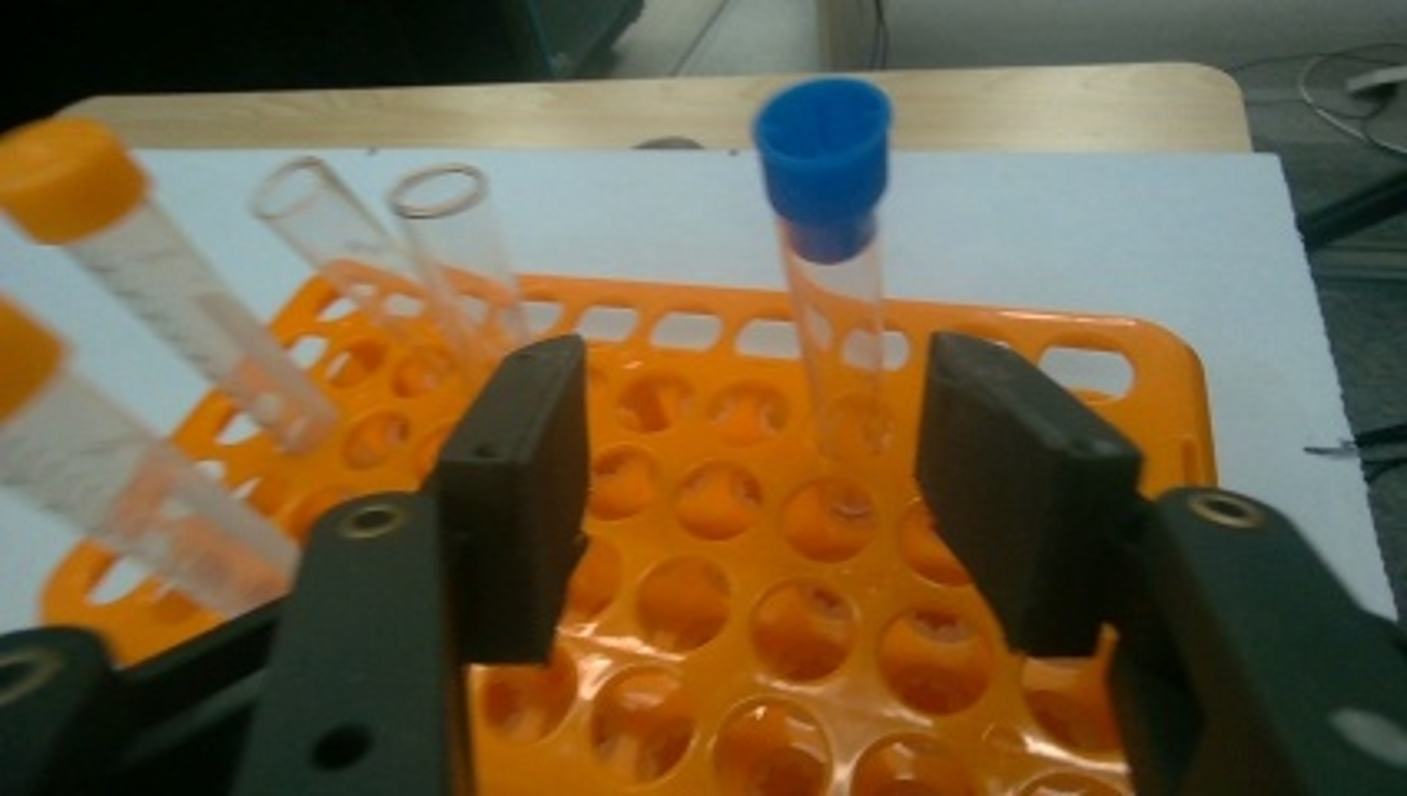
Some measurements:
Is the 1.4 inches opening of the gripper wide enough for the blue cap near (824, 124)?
yes
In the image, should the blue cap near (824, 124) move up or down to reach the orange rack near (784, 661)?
down
